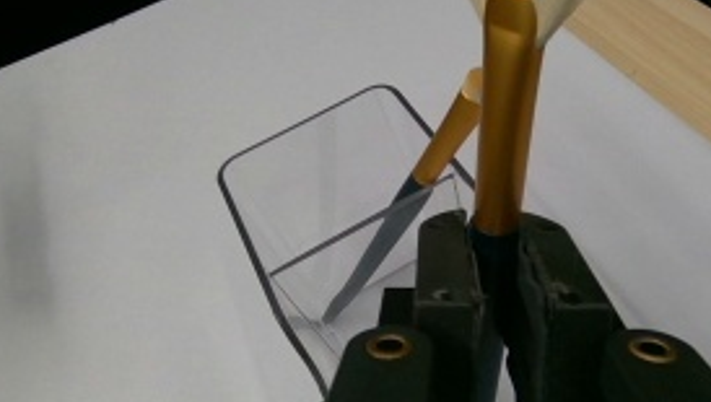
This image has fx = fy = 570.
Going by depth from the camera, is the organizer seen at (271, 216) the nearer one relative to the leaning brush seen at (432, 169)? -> no
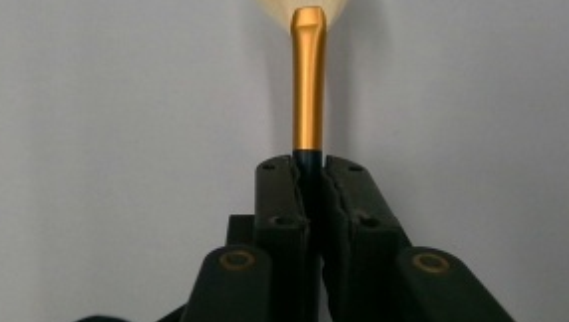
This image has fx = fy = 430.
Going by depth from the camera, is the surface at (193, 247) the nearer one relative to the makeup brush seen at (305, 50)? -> no
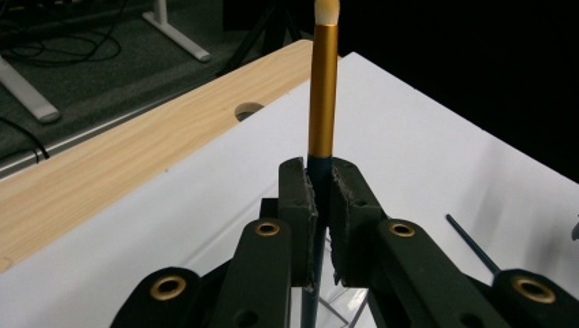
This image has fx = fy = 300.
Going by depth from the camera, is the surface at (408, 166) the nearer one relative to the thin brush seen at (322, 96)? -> no
